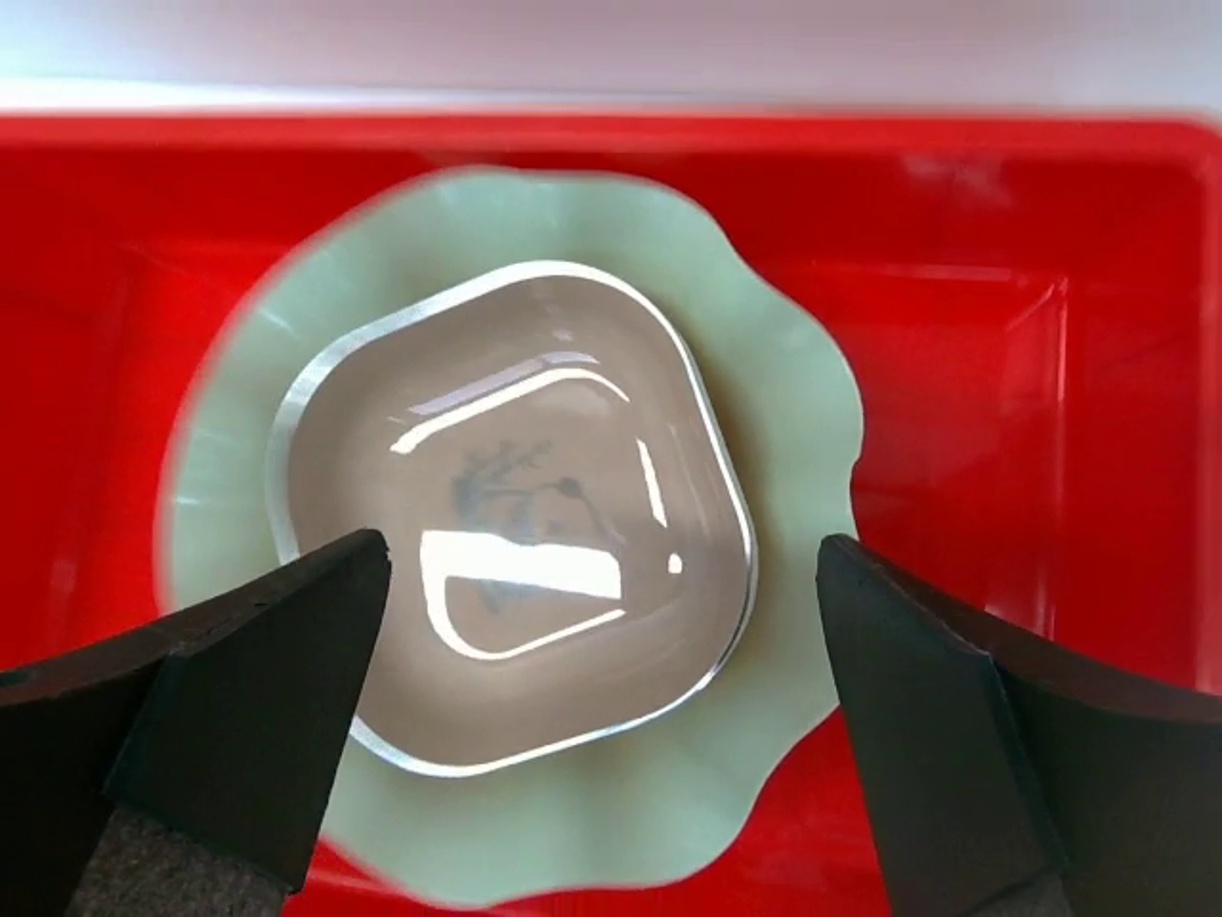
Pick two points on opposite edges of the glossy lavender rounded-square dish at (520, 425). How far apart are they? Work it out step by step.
Physical span ≈ 14.8 cm
Opposite edges: (424, 302), (597, 735)
Span in the image = sqrt((597 - 424)^2 + (735 - 302)^2) = 466 px
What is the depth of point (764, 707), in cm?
21.7
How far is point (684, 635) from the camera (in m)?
0.23
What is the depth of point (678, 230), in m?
0.23
